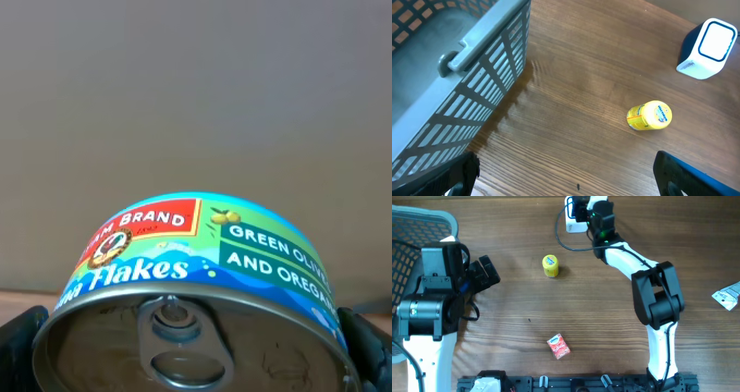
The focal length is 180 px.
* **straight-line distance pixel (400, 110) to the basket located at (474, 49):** 341 mm
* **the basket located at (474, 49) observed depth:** 128 mm
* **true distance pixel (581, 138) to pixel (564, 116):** 61 mm
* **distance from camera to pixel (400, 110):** 342 mm
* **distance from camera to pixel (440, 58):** 119 mm
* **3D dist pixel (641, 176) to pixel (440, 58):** 436 mm
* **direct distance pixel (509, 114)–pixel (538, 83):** 96 mm
